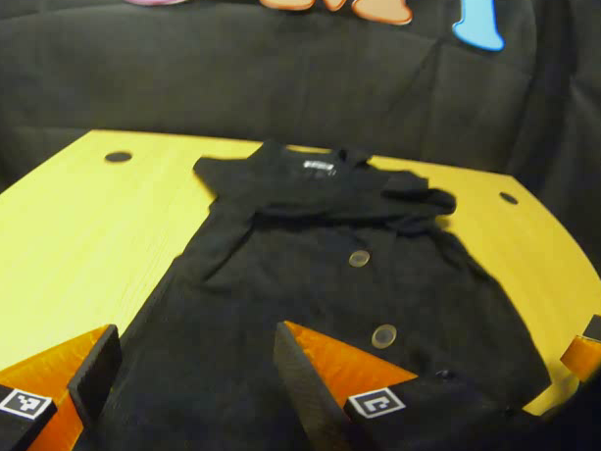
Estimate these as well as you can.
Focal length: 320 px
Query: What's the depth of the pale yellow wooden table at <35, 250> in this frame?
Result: 237mm.
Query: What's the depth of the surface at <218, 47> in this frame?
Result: 527mm.
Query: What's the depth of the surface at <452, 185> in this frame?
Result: 616mm.
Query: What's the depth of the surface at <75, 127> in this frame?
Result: 575mm.
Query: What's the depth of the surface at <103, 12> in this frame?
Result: 423mm.
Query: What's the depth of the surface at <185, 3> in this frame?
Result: 454mm.
